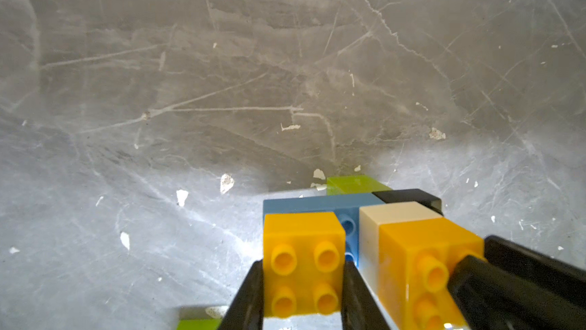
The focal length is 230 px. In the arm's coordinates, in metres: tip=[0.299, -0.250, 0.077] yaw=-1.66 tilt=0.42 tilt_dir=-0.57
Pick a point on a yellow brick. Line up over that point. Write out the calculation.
Yellow brick: at (302, 251)
Spot straight below the gripper: (299, 274)
Gap right in the image ≈ -0.001 m
Gap up in the image ≈ 0.016 m
Image right, in the arm's axes = (cos(yaw), sin(yaw)) = (cos(-1.66), sin(-1.66)) = (-0.089, -0.996)
Image up, in the arm's axes = (-sin(yaw), cos(yaw)) = (0.996, -0.089)
Move = gap right × image right + gap up × image up = -0.001 × (-0.089, -0.996) + 0.016 × (0.996, -0.089) = (0.016, 0.000) m
Target = tip + move = (0.299, -0.250) + (0.016, 0.000) = (0.315, -0.250) m
Distance to move = √(0.016² + 0.000²) = 0.016 m
Lined up to begin with (within 0.02 m)? 0.016 < 0.02, so yes
